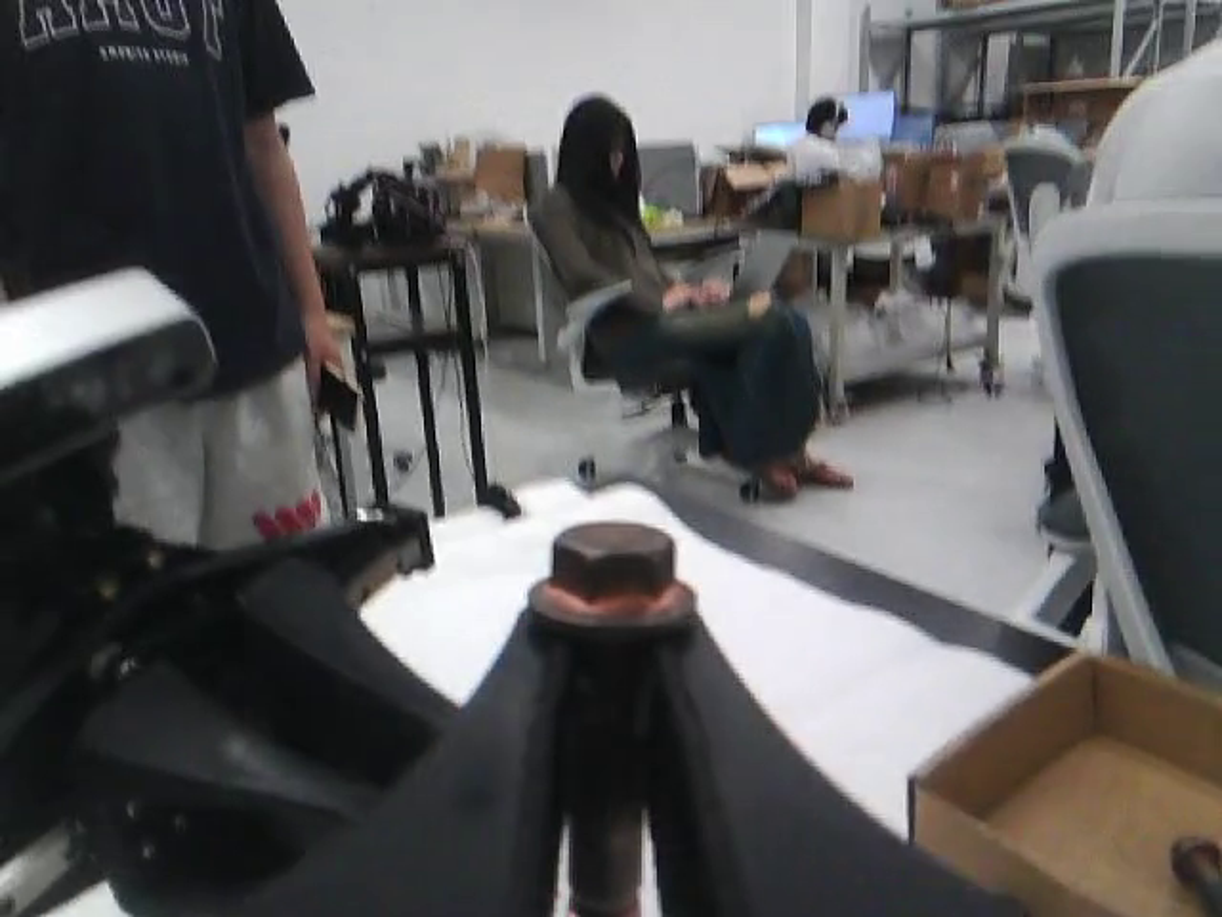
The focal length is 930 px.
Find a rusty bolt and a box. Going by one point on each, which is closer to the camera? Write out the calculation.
Rusty bolt: pixel (604, 558), depth ≈ 10.7 cm
Box: pixel (842, 211), depth ≈ 354.9 cm
Compare the depths: 10.7 < 354.9
Answer: rusty bolt
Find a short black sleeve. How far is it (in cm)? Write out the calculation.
Position in the image: (273, 71)
Opposite edges: (243, 60), (298, 54)
Apparent span = √((298 − 243)² + (60 − 54)²) = 55 px
True span ≈ 7.5 cm
Distance from the camera = focal length × true span / apparent span = 930 × 7.5 / 55 = 126.8 cm
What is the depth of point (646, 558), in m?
0.11
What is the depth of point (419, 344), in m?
2.25
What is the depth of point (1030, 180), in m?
3.38
